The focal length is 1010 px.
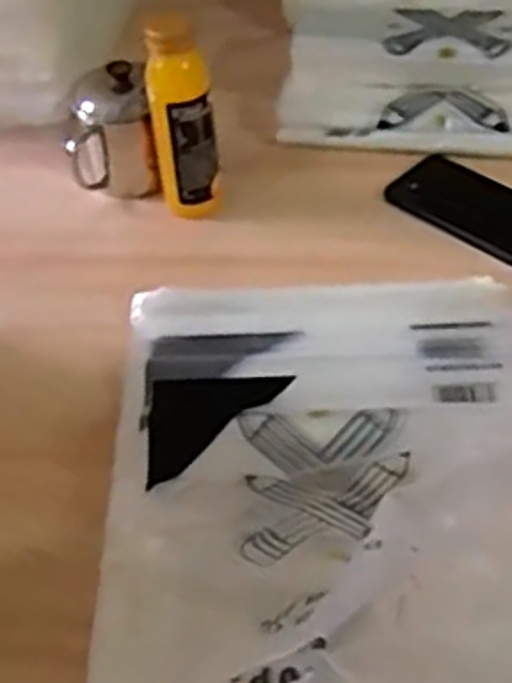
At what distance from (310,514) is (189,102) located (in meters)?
0.350

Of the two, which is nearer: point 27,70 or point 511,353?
point 511,353

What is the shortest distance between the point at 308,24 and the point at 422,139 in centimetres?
14.6

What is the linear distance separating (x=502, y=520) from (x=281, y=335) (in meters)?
0.229

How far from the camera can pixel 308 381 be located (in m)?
0.718

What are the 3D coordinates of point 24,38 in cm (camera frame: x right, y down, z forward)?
(-20.9, -27.4, 90.5)

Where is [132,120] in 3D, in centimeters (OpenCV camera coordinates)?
(-10.7, -19.1, 86.9)

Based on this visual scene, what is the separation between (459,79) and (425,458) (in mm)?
399

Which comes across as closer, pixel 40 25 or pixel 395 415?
pixel 395 415

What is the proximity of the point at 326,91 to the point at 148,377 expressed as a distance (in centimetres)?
34.1

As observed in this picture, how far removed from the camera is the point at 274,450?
680mm

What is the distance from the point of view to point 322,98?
0.913 metres

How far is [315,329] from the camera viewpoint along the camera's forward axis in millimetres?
750

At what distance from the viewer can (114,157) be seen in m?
0.879

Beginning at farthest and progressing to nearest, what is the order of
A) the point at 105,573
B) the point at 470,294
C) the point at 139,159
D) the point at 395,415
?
1. the point at 139,159
2. the point at 470,294
3. the point at 395,415
4. the point at 105,573

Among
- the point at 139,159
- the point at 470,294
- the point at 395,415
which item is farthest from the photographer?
the point at 139,159

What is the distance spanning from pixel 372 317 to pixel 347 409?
0.308 feet

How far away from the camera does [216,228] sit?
85.1 centimetres

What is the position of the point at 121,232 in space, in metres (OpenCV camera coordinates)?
(-0.114, -0.093, 0.854)

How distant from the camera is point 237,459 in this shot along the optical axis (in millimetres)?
678

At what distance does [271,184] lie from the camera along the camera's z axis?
88.8 cm

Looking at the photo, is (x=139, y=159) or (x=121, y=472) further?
(x=139, y=159)

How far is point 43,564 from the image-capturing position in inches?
24.81
